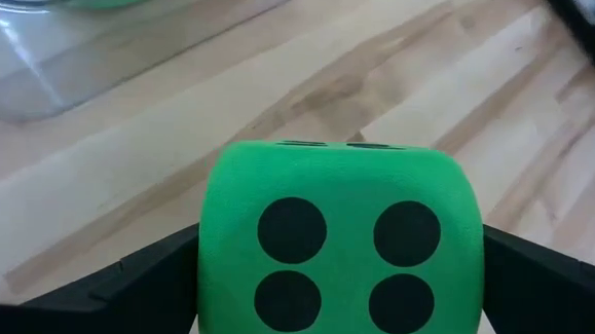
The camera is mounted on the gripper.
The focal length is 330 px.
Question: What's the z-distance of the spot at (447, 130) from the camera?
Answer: ~28.1cm

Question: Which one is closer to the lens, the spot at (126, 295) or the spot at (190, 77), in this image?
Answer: The spot at (126, 295)

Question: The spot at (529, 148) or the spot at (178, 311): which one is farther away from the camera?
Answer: The spot at (529, 148)

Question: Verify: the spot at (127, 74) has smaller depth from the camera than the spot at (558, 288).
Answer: Nope

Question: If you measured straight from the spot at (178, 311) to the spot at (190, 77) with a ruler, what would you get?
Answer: ~17.5cm

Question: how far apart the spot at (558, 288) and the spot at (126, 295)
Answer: ~8.7cm

